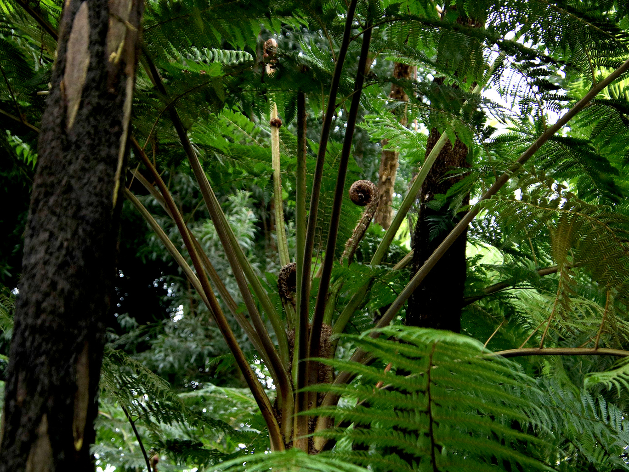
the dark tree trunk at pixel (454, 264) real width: 0.7 feet
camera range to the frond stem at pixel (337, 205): 8.1 feet
